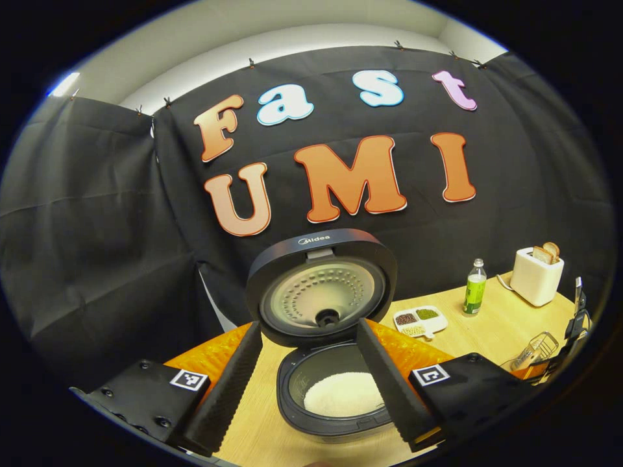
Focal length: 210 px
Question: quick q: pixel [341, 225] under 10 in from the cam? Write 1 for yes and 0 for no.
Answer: 0

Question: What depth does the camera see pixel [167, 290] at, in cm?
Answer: 69.1 cm

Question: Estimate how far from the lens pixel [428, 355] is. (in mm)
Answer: 79 mm

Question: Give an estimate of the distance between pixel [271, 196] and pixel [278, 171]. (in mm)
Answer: 111 mm

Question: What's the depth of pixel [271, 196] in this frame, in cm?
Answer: 75.7 cm

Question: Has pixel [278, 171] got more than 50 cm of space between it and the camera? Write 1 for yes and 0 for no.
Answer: 1

